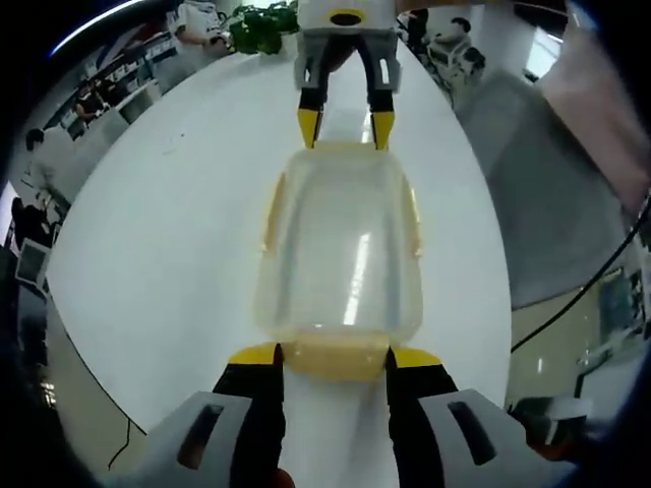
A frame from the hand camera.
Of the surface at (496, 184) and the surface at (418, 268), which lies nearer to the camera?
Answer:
surface at (418, 268)
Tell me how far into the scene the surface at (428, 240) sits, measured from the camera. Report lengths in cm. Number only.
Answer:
21.3
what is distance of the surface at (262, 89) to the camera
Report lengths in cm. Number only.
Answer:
42.2
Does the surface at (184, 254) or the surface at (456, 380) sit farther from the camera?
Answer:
surface at (184, 254)
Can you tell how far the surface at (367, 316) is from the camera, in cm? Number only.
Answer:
17.2
